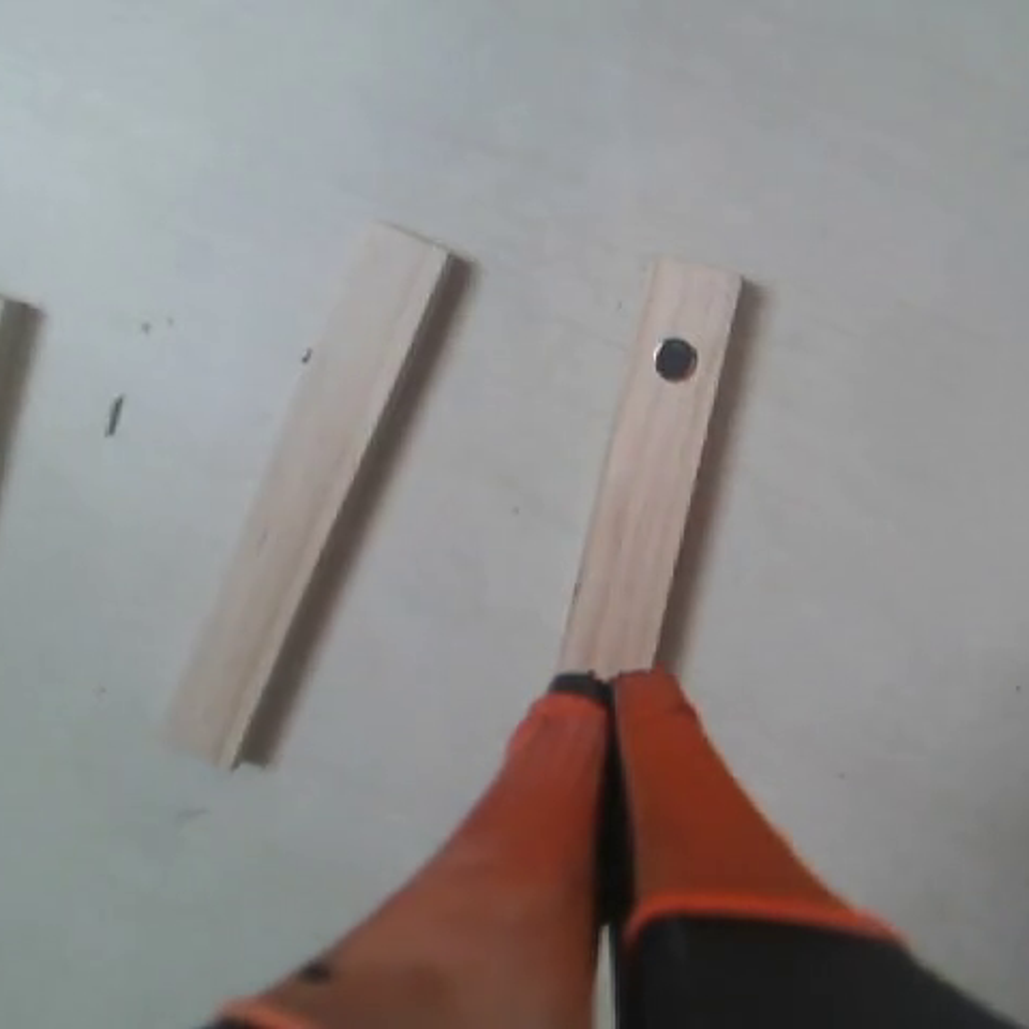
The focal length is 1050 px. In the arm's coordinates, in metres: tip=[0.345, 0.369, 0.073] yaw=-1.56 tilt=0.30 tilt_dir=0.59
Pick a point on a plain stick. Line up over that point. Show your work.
Plain stick: pixel (309, 494)
Going straight down, the gripper lands at: (675, 609)
Error right in the picture ≈ -0.068 m
Error up in the picture ≈ 0.019 m
Picture right, in the arm's axes = (cos(yaw), sin(yaw)) = (cos(-1.56), sin(-1.56)) = (0.011, -1.000)
Picture up, in the arm's axes = (-sin(yaw), cos(yaw)) = (1.000, 0.011)
Move = error right × picture right + error up × picture up = -0.068 × (0.011, -1.000) + 0.019 × (1.000, 0.011) = (0.018, 0.068) m
Goal = tip + move = (0.345, 0.369) + (0.018, 0.068) = (0.363, 0.437) m
Distance to move = √(0.018² + 0.068²) = 0.070 m
Lined up before the move (within 0.02 m)? 0.070 ≥ 0.02, so no
